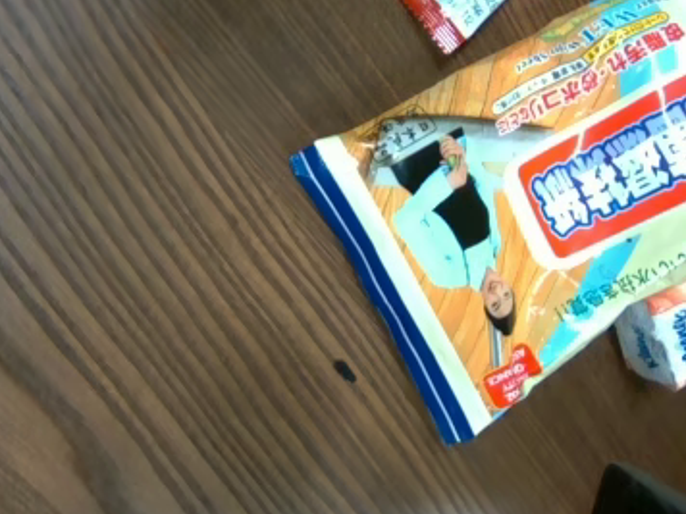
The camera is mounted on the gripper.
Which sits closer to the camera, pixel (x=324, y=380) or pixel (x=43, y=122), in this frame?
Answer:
Pixel (x=43, y=122)
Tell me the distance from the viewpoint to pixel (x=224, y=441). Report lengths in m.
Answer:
0.261 m
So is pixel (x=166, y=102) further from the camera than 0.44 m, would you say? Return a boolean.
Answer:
False
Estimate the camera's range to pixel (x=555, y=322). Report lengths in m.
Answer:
0.258 m
